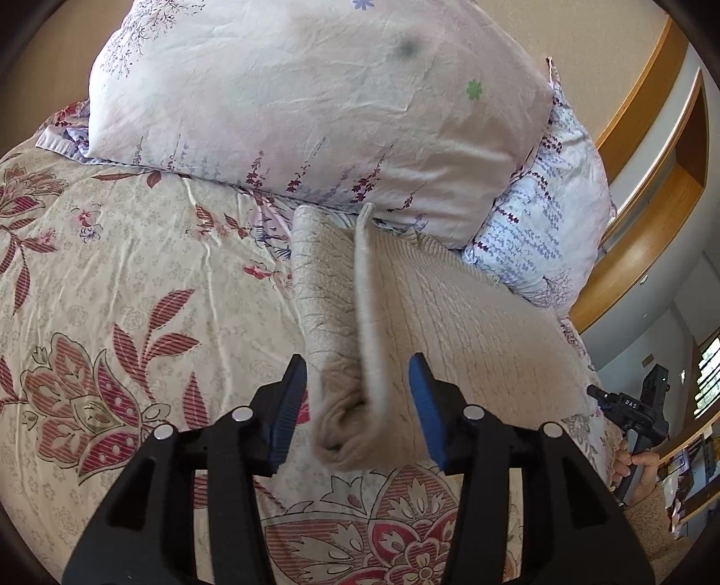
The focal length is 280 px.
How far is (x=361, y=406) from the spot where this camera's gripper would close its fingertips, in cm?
2.9

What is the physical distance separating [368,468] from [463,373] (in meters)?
0.121

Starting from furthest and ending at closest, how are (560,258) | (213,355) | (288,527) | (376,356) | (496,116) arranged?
(560,258)
(496,116)
(376,356)
(213,355)
(288,527)

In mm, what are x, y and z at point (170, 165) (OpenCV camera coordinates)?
(-169, -115, 186)

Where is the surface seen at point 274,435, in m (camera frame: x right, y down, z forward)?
(-0.024, 0.041, 0.070)

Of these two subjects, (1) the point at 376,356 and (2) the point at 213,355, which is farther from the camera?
(1) the point at 376,356

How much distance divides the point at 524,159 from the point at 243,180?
388mm

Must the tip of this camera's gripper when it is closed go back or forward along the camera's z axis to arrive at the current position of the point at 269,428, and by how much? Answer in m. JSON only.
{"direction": "back", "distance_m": 0.059}

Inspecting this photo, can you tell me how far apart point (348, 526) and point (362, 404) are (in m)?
0.071

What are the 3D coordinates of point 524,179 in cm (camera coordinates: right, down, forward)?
(26.5, -18.3, 35.6)

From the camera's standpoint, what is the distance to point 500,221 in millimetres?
380

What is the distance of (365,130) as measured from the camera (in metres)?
0.203

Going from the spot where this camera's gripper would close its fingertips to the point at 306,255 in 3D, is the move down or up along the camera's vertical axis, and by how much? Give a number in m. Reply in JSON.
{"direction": "up", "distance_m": 0.062}

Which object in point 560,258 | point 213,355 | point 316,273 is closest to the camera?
point 213,355

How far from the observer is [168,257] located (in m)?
0.151

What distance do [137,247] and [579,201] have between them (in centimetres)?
63.9

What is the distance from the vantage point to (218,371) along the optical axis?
13.0cm

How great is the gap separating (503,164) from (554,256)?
0.214 m

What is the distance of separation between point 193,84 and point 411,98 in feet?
0.589

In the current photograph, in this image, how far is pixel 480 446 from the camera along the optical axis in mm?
62

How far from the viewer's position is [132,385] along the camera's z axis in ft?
0.319

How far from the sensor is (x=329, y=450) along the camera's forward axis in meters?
0.118

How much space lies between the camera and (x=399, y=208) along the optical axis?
0.292 metres

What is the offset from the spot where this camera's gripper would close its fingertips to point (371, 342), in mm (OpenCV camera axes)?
(8, -5, 37)

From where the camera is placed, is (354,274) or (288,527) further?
(354,274)

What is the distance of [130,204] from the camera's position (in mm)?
154

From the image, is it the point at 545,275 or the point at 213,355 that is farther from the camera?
the point at 545,275
